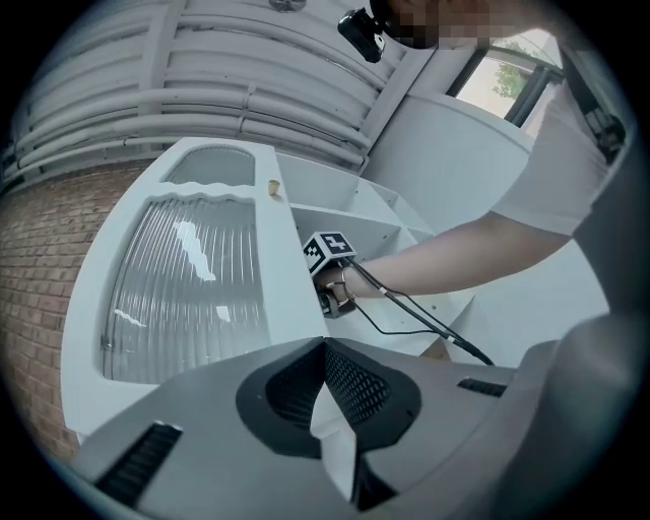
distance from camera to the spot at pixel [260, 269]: 0.169 m
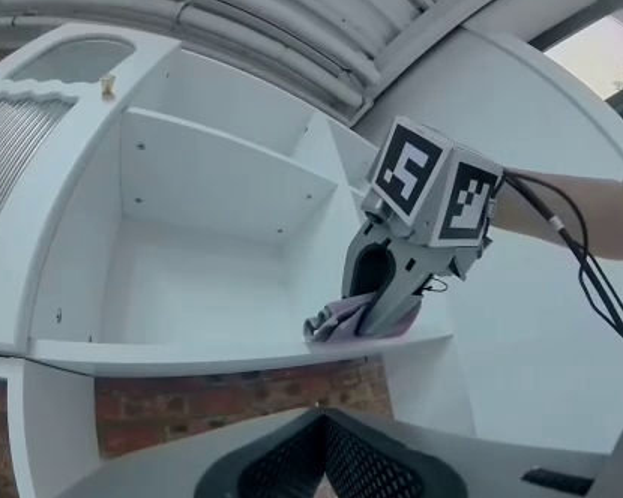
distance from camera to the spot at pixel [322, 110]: 1.234 m
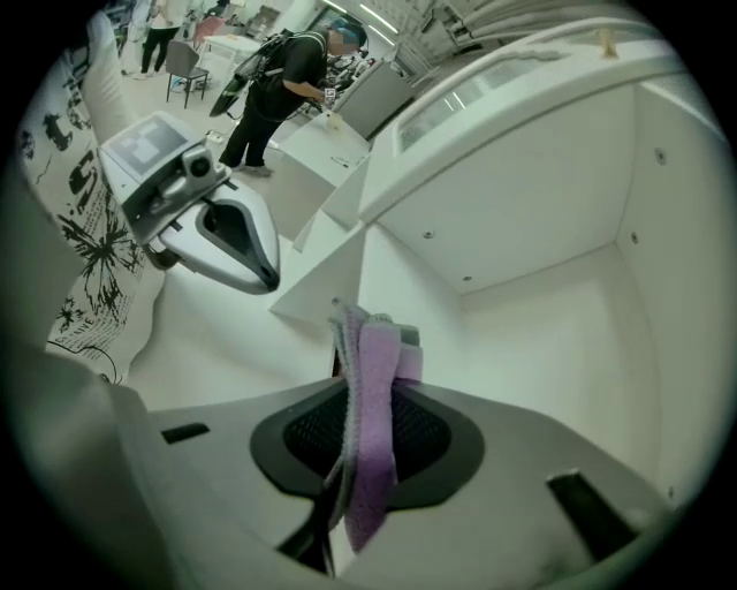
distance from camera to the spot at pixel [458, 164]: 0.119 m
